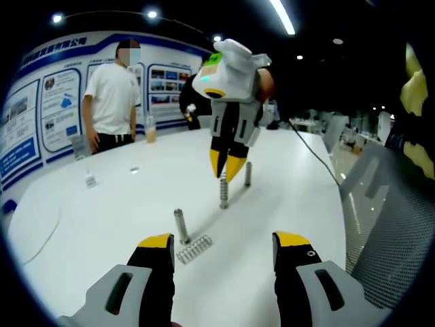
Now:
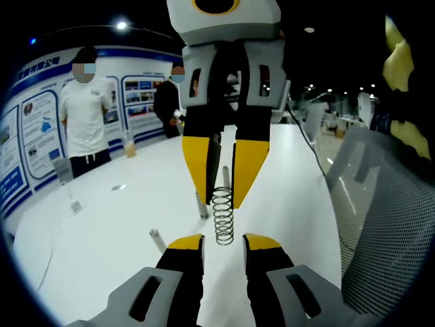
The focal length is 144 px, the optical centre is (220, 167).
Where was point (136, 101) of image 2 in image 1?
[161, 90]
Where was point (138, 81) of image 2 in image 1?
[165, 71]
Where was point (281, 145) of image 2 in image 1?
[298, 151]
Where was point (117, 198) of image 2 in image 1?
[135, 179]
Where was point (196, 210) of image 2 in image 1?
[218, 199]
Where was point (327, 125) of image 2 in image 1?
[346, 139]
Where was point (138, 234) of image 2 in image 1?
[155, 214]
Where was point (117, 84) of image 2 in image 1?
[143, 71]
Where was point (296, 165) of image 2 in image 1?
[312, 173]
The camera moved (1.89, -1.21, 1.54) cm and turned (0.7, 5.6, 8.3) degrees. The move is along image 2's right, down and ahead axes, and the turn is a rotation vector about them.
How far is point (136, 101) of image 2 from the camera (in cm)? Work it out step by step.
Match in image 1: (161, 90)
Lens distortion: too large to triangulate
Depth ≈ 191.1 cm
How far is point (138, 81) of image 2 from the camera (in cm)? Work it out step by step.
Match in image 1: (165, 71)
Lens distortion: too large to triangulate
Depth ≈ 183.3 cm
